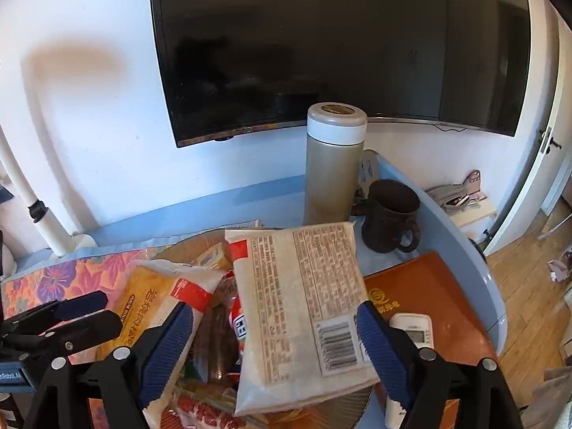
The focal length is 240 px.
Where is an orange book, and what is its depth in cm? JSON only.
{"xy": [441, 304], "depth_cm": 25.3}
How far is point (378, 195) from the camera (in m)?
0.321
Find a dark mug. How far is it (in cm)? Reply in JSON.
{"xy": [390, 213], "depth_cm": 28.4}
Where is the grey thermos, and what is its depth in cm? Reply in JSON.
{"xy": [333, 166], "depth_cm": 26.8}
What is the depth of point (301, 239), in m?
0.174
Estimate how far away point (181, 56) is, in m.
0.201
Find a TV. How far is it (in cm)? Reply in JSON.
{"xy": [331, 47], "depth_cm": 23.4}
